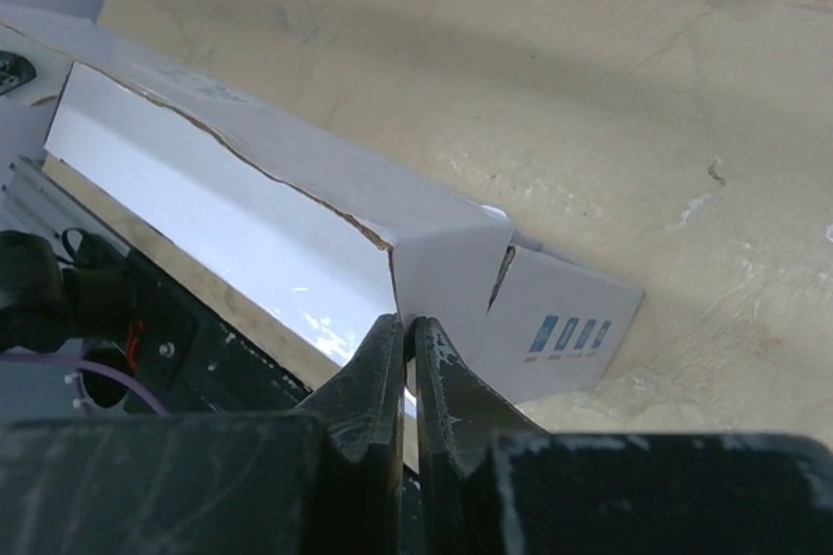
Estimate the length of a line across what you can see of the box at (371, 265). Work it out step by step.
Actual size: about 31.1 cm
Endpoints: (55, 120), (601, 371)
Size in pixels = sqrt((601 - 55)^2 + (371 - 120)^2) = 601 px
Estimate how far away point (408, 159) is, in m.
0.450
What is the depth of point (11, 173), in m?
0.735
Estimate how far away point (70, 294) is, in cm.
51.5
